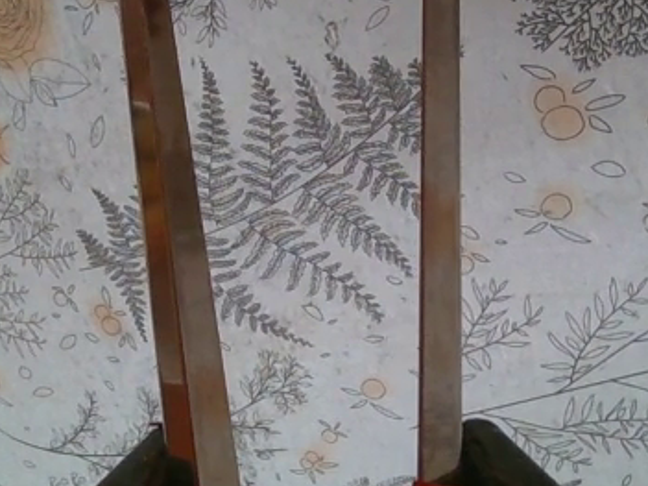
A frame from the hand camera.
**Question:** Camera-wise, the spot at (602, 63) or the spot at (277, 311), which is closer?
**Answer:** The spot at (602, 63).

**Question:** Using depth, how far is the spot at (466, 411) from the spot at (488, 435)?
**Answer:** 0.158 meters.

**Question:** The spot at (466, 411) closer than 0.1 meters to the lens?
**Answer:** No.

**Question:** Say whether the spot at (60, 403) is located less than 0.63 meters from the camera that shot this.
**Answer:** Yes.

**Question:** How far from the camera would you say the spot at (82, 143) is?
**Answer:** 0.254 meters.

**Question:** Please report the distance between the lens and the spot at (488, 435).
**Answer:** 0.086 meters.

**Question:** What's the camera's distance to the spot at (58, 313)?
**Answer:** 0.285 meters.

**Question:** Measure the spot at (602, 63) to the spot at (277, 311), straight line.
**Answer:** 0.129 meters.

